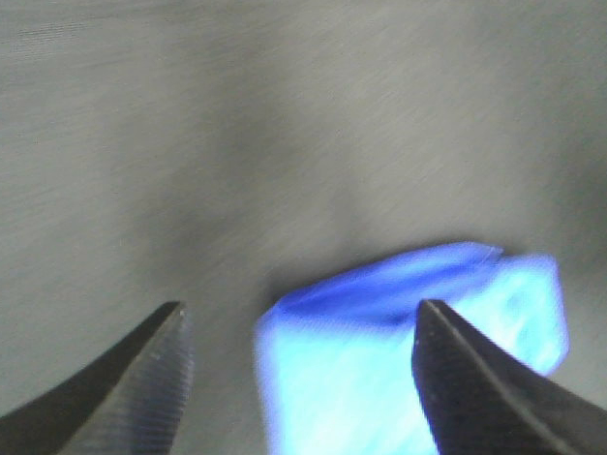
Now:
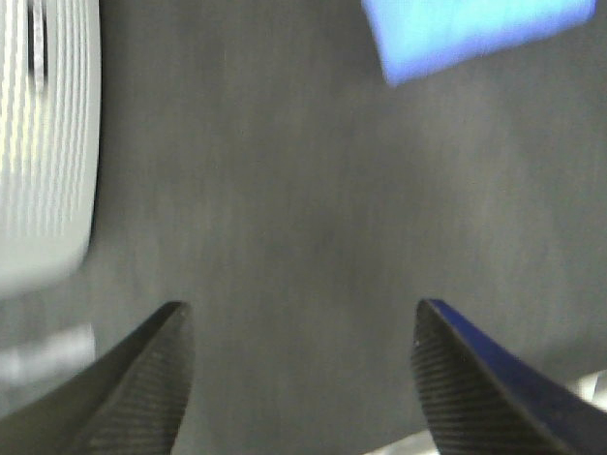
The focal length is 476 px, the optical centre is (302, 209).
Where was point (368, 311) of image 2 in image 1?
out of view
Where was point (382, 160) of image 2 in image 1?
out of view
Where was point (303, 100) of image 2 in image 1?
out of view
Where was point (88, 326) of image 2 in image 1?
out of view
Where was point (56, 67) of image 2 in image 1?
out of view
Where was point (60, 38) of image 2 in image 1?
out of view
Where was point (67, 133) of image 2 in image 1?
out of view
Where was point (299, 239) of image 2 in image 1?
out of view
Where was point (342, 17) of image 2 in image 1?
[240, 374]
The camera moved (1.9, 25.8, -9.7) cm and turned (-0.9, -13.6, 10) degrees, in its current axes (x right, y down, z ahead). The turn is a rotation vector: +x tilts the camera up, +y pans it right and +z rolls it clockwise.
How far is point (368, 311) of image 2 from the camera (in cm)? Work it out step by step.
In image 1: out of view, so can't triangulate
Depth by eye ≈ 38.6 cm
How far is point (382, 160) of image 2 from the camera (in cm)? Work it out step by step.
In image 1: out of view, so can't triangulate
Depth by eye ≈ 39.1 cm
